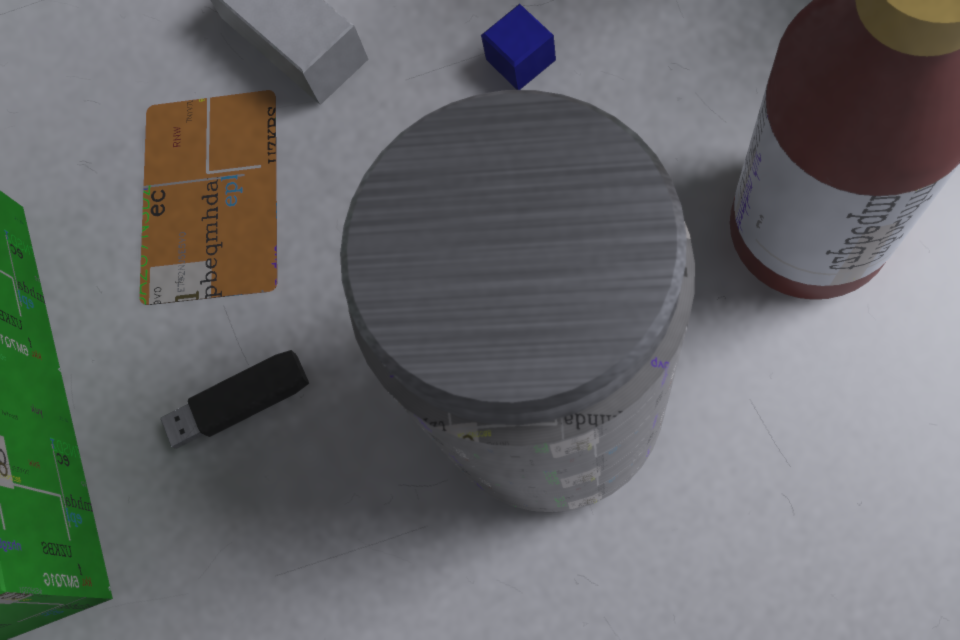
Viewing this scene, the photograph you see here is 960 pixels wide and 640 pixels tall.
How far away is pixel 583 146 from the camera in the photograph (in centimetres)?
21.0

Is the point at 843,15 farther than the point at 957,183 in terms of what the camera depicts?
No

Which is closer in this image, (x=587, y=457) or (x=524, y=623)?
(x=587, y=457)

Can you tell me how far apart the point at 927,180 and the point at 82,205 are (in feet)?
1.01

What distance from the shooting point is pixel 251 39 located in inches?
15.69

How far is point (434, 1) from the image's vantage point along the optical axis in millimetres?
403

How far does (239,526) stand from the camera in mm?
349

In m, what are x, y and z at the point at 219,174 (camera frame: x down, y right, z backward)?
(-0.057, -0.102, -0.391)

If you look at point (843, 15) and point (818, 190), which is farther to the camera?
point (818, 190)

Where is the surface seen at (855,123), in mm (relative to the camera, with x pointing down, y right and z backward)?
(-48, 93, -245)

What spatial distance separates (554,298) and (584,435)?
3.3 cm

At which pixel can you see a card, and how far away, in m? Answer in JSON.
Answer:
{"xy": [209, 199], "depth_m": 0.388}

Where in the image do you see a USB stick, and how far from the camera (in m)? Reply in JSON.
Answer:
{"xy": [236, 399], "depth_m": 0.353}

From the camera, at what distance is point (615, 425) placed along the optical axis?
221 mm

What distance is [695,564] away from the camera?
32.6 cm

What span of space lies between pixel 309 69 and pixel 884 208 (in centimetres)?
21.2

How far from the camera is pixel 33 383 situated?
1.145 ft

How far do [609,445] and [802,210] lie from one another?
0.10m

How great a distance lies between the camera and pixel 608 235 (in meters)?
0.20
